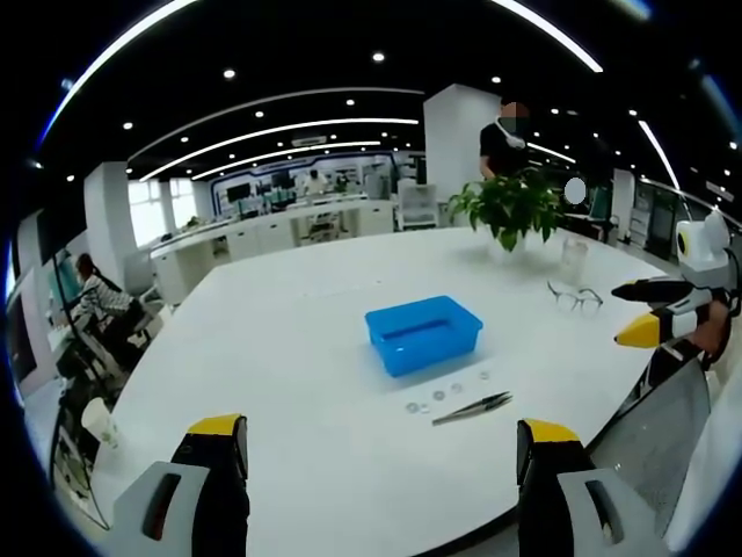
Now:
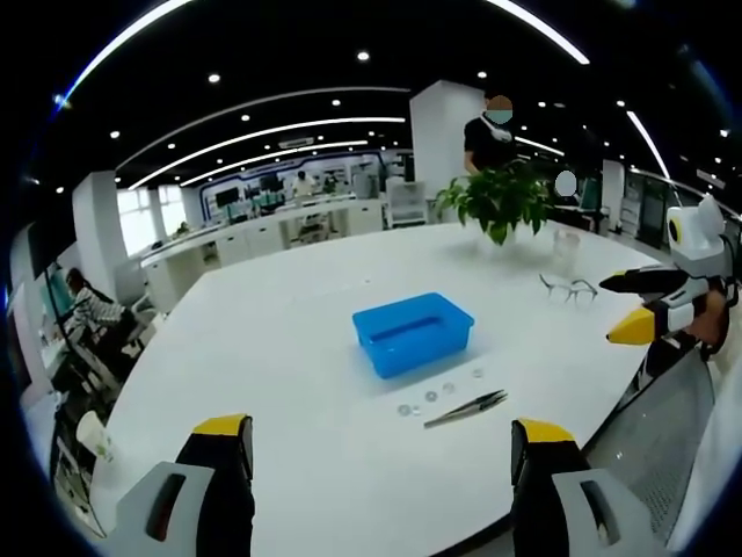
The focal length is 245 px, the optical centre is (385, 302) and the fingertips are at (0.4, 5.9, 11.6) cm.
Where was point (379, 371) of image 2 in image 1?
[389, 370]
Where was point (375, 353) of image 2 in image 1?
[386, 352]
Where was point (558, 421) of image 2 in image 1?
[563, 422]
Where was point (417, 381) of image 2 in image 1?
[426, 380]
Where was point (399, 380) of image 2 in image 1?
[408, 378]
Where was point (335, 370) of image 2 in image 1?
[345, 367]
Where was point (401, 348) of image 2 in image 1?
[411, 348]
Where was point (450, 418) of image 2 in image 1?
[457, 416]
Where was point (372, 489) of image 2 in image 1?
[379, 483]
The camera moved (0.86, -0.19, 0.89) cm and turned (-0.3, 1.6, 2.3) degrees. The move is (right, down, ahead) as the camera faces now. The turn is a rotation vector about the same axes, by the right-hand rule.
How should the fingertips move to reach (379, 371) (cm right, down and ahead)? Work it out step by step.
Same point in image 1: (389, 370)
Lens distortion: small
Without the rotation = (389, 370) rotated by (0.3, -1.6, -2.3) degrees = (385, 369)
Parallax in x = 385 − 379 = 6 px, too small to triangulate
Depth by eye ≈ 33.7 cm
Right of the camera ≈ -0.8 cm
Down from the camera ≈ 9.9 cm
From the fingertips = (right, down, depth) − fingertips = (-0.8, 9.9, 33.7) − (0.4, 5.9, 11.6) = (-1.2, 4.0, 22.1) cm
Between the fingers? no
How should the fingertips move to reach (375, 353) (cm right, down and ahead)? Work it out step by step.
Same point in image 1: (386, 352)
Lens distortion: small
Without the rotation = (386, 352) rotated by (0.3, -1.6, -2.3) degrees = (381, 351)
Parallax in x = 381 − 375 = 6 px, too small to triangulate
Depth by eye ≈ 32.1 cm
Right of the camera = (x − centre x) × depth / focal length = (375 − 385) × 32.1 / 245 = -1.3 cm
Down from the camera = (y − centre y) × depth / focal length = (353 − 302) × 32.1 / 245 = 6.7 cm
From the fingertips = (right, down, depth) − fingertips = (-1.3, 6.7, 32.1) − (0.4, 5.9, 11.6) = (-1.7, 0.8, 20.5) cm
Between the fingers? no
